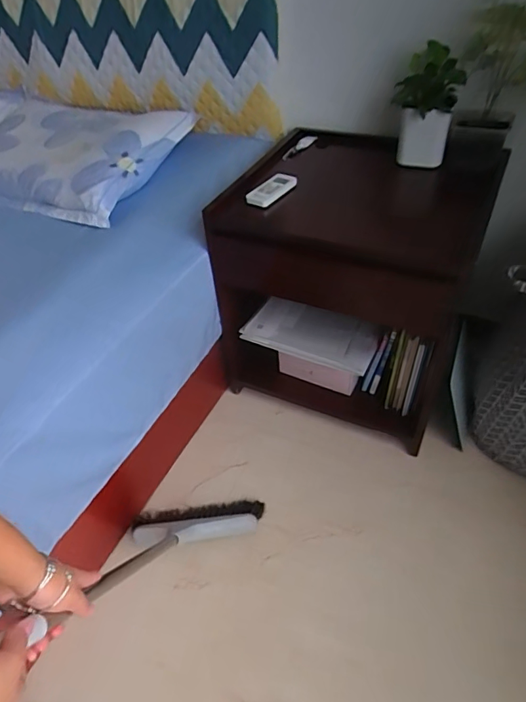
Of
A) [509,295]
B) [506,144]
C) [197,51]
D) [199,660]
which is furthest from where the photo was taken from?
[509,295]

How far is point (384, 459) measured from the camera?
1206 millimetres

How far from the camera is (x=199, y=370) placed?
1.260m

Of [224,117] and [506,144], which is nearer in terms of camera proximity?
[506,144]

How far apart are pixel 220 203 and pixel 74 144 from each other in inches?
21.77

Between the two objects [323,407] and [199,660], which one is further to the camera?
[323,407]

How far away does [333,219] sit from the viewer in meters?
1.401

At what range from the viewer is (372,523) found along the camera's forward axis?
43.56 inches

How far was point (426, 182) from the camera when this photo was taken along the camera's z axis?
1.185m

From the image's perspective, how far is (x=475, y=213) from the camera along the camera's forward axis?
1.225 m

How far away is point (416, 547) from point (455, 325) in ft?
1.759

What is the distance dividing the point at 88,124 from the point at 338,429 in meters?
1.153

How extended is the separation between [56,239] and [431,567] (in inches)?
48.50

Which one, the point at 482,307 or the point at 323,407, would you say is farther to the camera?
the point at 482,307

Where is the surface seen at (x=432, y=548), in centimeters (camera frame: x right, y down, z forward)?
(38.3, 44.7, 106.2)

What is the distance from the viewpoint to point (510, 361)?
41.42 inches

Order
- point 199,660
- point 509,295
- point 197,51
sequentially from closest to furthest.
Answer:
point 199,660 → point 197,51 → point 509,295

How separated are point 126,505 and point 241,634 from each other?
1.230 feet

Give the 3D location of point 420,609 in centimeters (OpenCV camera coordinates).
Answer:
(32.7, 53.4, 97.3)

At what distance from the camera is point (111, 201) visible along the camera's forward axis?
1.131m

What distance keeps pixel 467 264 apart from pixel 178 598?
888 mm

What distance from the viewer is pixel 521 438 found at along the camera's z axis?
41.94 inches

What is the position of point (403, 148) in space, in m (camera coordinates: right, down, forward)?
(0.332, -0.478, 1.110)
